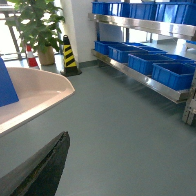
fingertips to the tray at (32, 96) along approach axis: 0.195 m
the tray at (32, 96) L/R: Left
